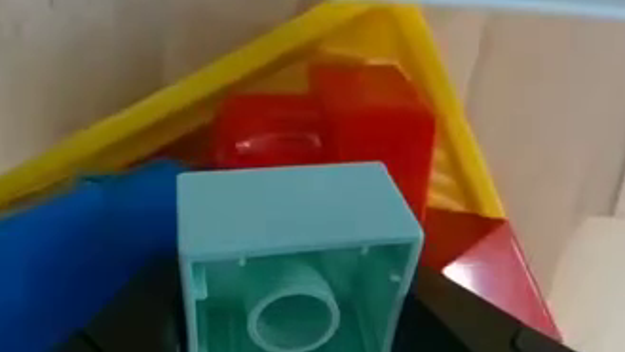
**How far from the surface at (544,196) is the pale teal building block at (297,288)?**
~13.8 centimeters

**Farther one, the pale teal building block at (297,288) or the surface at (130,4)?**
The surface at (130,4)

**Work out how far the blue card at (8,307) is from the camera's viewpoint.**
~9.5 centimeters

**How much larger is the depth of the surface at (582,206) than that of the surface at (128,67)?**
~3.8 centimeters

